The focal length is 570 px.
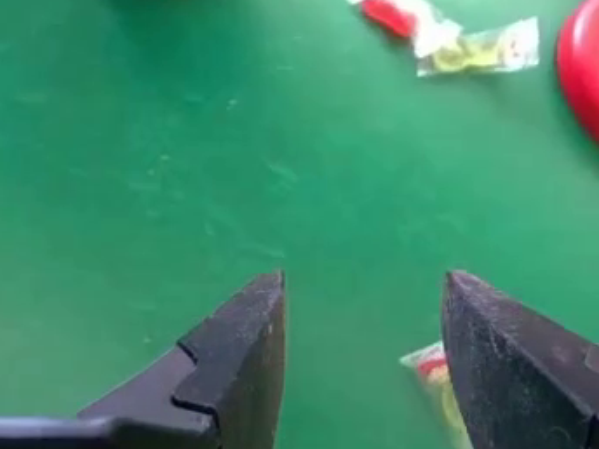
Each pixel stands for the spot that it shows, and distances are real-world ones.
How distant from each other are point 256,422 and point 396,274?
25.7 centimetres

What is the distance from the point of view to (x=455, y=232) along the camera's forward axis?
0.340 meters

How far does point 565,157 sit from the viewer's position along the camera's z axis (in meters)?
0.361

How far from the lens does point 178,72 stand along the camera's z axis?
1.162 feet

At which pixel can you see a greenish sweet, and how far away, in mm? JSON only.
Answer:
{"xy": [429, 380], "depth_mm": 311}

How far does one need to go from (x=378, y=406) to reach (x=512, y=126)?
19.7 cm

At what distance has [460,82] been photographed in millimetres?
370

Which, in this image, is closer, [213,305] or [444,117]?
[213,305]

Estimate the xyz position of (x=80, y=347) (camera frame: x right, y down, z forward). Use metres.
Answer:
(-0.114, 0.064, 0.303)

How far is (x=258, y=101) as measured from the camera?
0.353 m

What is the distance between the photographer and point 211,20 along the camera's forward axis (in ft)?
1.205

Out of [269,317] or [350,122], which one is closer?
[269,317]

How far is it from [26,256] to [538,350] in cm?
30.0

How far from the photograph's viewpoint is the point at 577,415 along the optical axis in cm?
6.1

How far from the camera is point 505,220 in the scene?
345mm

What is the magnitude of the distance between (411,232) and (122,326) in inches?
6.72

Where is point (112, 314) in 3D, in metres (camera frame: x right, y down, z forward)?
(-0.099, 0.048, 0.309)

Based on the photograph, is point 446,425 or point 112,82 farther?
point 112,82
